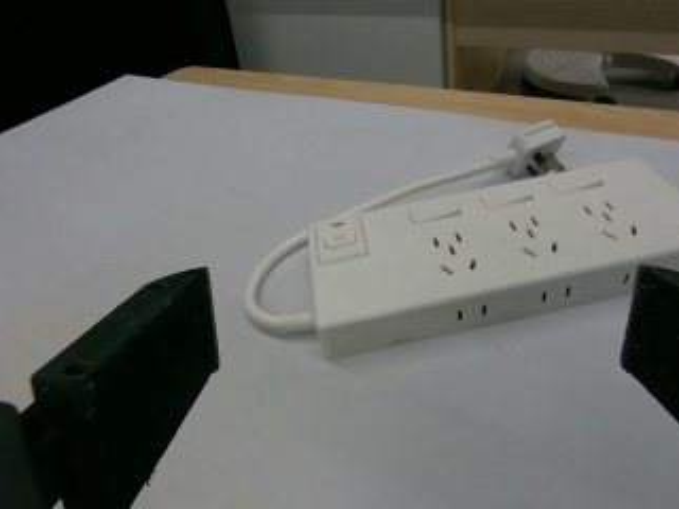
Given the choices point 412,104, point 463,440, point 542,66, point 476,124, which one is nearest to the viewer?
point 463,440

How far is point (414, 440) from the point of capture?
194mm

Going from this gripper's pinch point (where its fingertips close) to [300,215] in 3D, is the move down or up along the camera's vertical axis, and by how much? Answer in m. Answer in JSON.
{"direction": "up", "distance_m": 0.035}

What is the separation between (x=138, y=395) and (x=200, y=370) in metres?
0.019

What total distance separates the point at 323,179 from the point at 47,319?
207 millimetres

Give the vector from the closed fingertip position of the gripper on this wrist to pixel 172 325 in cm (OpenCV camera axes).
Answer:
(-4.6, 0.6, -3.1)

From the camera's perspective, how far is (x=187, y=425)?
22.1cm

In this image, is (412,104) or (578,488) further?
(412,104)

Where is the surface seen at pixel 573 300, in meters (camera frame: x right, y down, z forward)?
(0.120, 0.023, 0.226)

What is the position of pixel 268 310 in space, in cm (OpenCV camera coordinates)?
(-4.0, 3.2, 26.8)

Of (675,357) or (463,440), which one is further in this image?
(463,440)

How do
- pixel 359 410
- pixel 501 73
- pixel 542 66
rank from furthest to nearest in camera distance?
pixel 501 73, pixel 542 66, pixel 359 410

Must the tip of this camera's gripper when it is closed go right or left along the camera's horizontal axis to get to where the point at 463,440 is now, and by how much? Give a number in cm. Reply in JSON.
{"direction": "right", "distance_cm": 3.4}

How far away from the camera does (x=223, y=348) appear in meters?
0.254

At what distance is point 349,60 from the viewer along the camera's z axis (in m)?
1.637

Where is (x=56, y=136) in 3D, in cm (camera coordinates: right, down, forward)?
(-31.5, -13.2, 54.3)

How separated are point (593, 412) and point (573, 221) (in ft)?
0.340

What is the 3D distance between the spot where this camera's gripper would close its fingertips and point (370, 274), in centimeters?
13.0

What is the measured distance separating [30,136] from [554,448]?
0.617m

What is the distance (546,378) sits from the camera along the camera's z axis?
7.95 inches

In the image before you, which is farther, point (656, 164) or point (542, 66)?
point (542, 66)

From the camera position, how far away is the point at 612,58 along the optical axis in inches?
68.88

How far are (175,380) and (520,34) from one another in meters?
1.511

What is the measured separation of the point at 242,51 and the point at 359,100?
152.1 centimetres

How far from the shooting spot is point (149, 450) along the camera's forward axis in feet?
0.237

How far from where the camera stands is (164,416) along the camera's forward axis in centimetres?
7.7

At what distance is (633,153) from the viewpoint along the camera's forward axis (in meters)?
0.320
